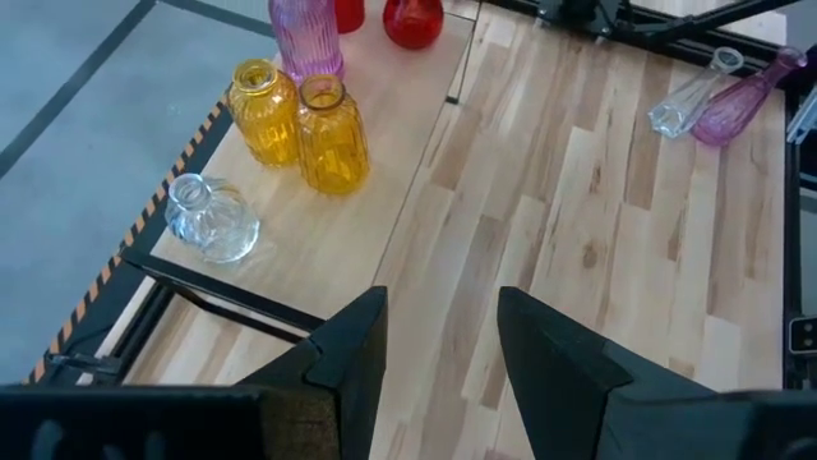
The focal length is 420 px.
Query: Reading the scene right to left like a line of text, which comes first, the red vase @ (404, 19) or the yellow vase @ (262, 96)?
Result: The red vase.
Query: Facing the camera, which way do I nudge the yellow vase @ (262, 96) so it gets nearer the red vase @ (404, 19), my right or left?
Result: Left.
